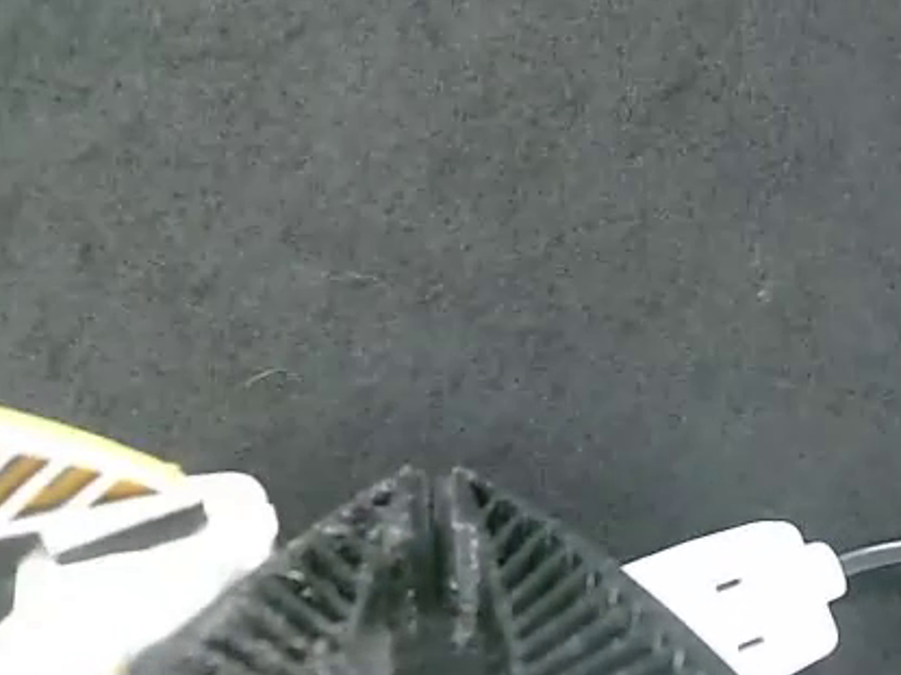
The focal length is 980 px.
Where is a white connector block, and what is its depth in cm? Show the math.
Pixel: (752, 587)
Endpoints: (702, 536), (828, 652)
Size in pixels = √((828 − 702)² + (652 − 536)²) = 171 px
Real size ≈ 3.4 cm
Distance = focal length × real size ÷ size in pixels = 980 × 3.4 ÷ 171 = 19.5 cm
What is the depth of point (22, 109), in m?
0.216
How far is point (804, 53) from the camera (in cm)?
23.4
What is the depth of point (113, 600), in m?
0.101
